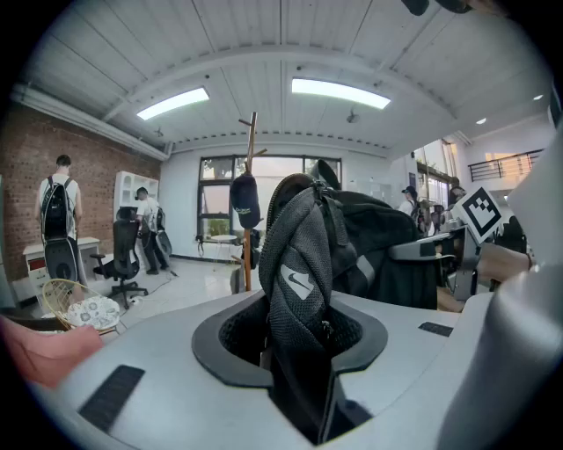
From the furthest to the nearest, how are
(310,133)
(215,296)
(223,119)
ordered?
(310,133) > (223,119) > (215,296)

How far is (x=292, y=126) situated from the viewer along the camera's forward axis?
2.254 meters

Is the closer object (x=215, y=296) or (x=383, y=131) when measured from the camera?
(x=215, y=296)

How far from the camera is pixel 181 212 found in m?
2.764

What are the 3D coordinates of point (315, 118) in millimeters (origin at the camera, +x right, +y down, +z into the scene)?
(546, -1914, 1975)

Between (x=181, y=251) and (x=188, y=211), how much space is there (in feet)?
3.340

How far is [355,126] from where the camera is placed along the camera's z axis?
2021 millimetres

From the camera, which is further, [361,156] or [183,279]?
[361,156]

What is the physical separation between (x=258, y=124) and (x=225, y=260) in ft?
9.575

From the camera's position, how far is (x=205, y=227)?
2.979 metres

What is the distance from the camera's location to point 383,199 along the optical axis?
7.699 ft

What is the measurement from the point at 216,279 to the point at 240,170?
2.453m

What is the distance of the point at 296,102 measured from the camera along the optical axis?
161.5 centimetres

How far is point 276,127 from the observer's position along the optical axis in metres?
2.301

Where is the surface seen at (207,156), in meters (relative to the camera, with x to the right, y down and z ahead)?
(-1.971, -1.731, 2.885)

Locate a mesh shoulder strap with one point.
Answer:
[298,286]

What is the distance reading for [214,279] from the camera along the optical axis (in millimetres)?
2027

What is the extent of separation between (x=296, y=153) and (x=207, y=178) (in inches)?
89.78
